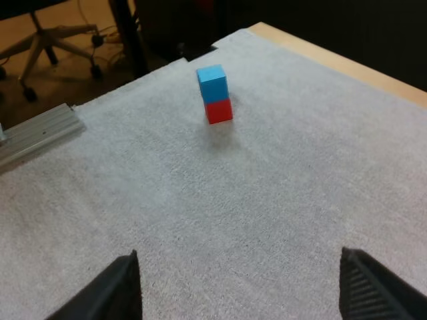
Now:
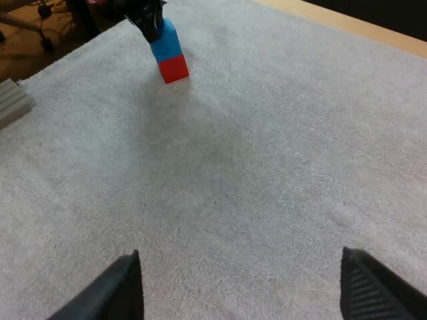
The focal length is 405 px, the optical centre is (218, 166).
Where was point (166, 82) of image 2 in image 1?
[210, 122]
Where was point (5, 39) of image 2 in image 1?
[57, 61]
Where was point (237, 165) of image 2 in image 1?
[272, 211]
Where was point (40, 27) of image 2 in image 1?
[92, 54]
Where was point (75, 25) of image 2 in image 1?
[124, 55]
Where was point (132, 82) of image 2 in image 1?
[178, 119]
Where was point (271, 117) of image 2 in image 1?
[310, 168]
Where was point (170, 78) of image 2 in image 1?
[214, 119]
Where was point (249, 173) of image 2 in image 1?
[284, 220]
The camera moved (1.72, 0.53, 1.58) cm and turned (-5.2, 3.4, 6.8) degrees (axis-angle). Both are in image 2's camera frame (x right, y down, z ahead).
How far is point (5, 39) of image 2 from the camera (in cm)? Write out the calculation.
In image 1: (57, 61)
Lens distortion: small
With the camera's turn undone = (57, 61) rotated by (5.2, -3.4, -6.8) degrees = (9, 40)
Parallax in x = 9 − 5 = 4 px, too small to triangulate
Depth by eye ≈ 219.1 cm
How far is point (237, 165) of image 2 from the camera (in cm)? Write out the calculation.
In image 1: (272, 211)
Lens distortion: small
With the camera's turn undone = (272, 211) rotated by (5.2, -3.4, -6.8) degrees = (250, 169)
Parallax in x = 250 − 237 = 13 px
Pixels from centre = 250 − 218 = 32 px
Depth = (focal length × move right − pixels from centre × move ahead) ÷ parallax = (405 × 1.72 − 32 × 1.58) ÷ 13 = (696.6 − 50.56) ÷ 13 = 646.04 ÷ 13 = 49.7 cm
